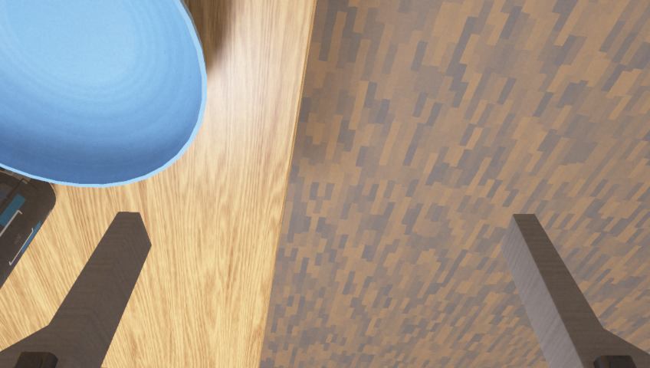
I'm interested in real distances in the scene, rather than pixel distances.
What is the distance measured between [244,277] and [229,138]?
0.603 feet

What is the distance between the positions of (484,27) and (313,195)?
660mm

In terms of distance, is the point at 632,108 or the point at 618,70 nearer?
the point at 618,70

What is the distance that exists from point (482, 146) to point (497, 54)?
274 mm

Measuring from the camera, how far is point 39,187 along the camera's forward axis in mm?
362

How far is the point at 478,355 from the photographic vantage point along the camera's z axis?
2027 mm

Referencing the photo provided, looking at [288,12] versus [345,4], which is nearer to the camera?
[288,12]

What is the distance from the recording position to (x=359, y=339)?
192.6 centimetres

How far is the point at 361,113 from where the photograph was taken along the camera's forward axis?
115.1cm

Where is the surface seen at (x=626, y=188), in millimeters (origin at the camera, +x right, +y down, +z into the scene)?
(921, 13, 1332)

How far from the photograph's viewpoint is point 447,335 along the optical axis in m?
1.91

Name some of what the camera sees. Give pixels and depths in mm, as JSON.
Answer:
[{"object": "bowl", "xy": [98, 89], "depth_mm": 315}]

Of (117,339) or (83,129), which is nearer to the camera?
(83,129)

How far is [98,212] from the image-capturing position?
405mm

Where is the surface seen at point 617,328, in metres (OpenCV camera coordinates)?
(1.256, 0.620, 1.873)

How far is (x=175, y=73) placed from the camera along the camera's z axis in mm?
295

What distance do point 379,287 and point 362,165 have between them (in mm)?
613

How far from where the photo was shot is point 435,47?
1.03 metres
